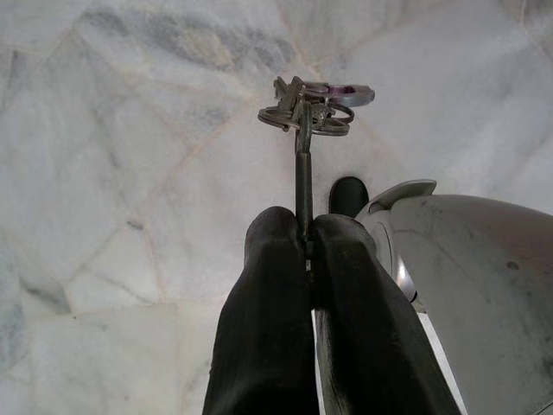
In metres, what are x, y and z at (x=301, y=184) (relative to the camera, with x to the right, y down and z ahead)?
(0.007, -0.007, 0.099)

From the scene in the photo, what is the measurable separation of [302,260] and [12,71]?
82.8 centimetres

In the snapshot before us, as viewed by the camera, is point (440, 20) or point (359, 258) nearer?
point (359, 258)

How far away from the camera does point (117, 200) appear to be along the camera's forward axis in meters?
0.669

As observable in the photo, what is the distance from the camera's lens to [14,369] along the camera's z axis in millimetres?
737

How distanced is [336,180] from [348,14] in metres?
0.282

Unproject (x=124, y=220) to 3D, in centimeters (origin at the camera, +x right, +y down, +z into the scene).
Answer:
(-29.7, 2.4, 67.2)

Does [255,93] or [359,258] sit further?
[255,93]

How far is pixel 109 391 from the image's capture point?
71.9cm

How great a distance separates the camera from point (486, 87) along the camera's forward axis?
0.588 meters

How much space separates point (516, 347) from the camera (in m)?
0.117

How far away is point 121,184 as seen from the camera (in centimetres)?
66.5

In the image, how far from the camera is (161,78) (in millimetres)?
631

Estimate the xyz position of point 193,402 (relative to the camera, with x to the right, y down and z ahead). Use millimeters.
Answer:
(-171, 393, 699)

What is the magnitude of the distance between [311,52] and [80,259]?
0.592 metres

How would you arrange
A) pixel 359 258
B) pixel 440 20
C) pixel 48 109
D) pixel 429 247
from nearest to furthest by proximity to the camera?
pixel 359 258, pixel 429 247, pixel 440 20, pixel 48 109

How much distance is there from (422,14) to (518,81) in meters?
0.199

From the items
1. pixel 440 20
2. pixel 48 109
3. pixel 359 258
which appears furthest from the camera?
pixel 48 109

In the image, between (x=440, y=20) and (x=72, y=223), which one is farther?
(x=72, y=223)

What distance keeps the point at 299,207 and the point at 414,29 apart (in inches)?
24.17

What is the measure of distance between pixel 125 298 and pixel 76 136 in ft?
1.083

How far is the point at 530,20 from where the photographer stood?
22.59 inches

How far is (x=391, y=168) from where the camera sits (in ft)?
2.000
